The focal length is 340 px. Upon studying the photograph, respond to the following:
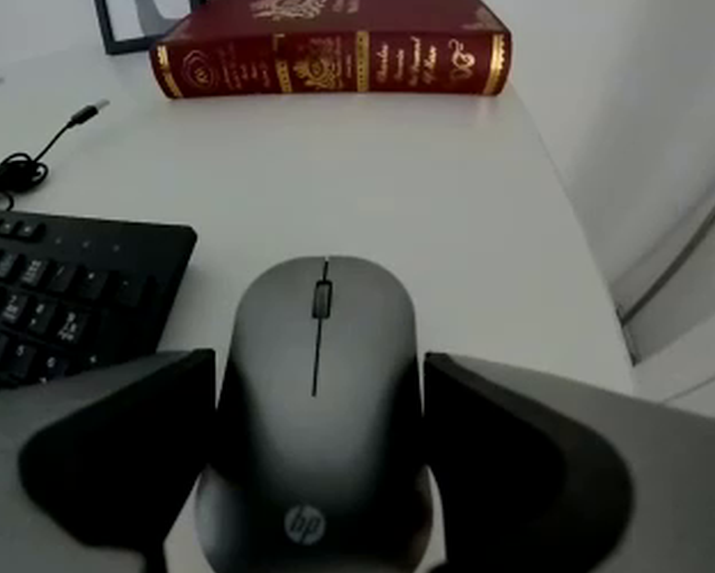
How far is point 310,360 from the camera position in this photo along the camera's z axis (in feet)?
0.316

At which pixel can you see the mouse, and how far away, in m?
[315,450], 0.086 m

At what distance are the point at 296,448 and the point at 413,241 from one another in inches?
4.05

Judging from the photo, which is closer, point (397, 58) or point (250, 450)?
point (250, 450)

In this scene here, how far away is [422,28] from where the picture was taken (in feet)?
0.603

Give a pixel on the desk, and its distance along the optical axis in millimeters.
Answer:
(344,173), 181 millimeters

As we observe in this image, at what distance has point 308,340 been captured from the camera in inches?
3.91

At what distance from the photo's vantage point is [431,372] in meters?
0.096

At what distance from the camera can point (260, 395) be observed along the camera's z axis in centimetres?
9.2

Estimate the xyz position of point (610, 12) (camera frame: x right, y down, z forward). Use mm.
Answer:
(305, -285, 269)

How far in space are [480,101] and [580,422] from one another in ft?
0.739

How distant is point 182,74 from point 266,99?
0.230 feet

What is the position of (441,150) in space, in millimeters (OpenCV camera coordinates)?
(51, -78, 190)

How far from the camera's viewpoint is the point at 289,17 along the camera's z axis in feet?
0.656

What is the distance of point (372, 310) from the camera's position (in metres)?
0.105

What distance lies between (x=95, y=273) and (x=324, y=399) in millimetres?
107

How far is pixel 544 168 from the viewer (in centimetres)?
18.2

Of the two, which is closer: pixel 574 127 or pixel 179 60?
pixel 179 60

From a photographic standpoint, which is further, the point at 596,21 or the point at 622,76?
the point at 622,76
